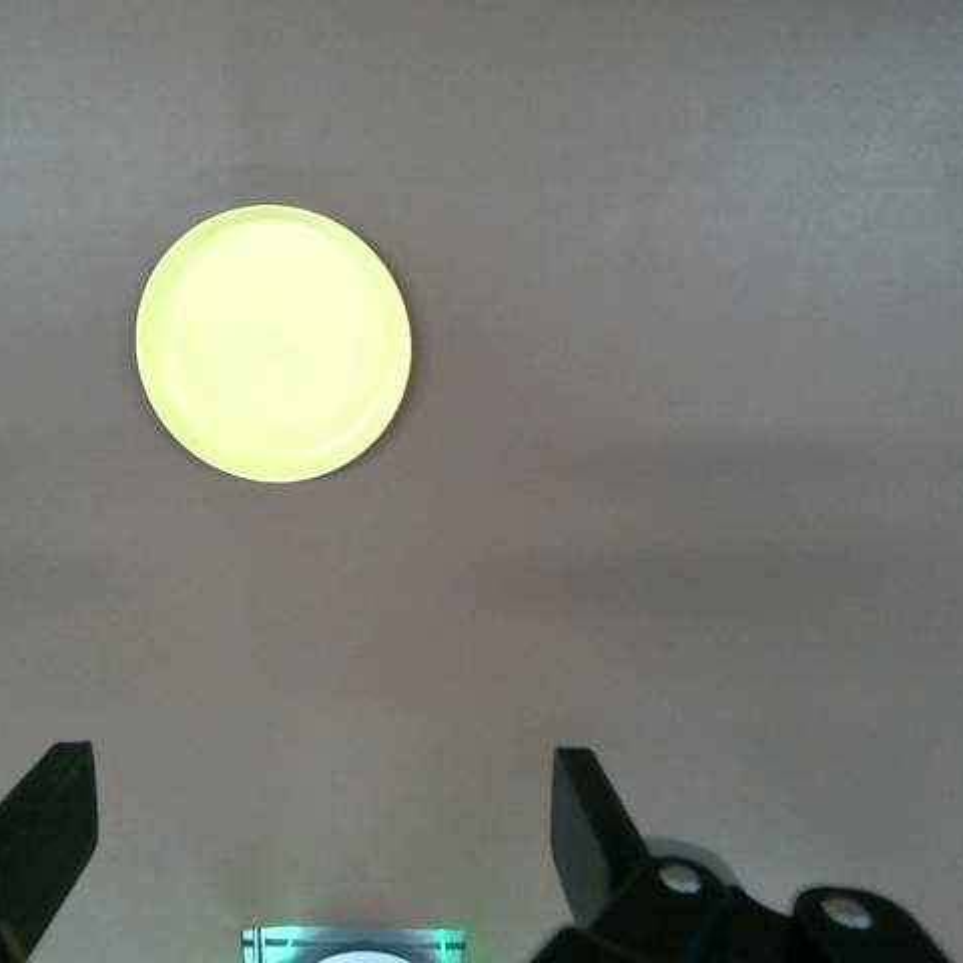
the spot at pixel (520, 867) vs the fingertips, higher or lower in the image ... lower
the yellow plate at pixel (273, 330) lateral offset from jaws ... 6 centimetres to the left
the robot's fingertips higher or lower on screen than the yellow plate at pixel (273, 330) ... lower
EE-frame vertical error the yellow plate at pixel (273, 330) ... 12 centimetres up
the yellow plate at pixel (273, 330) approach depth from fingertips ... 38 centimetres
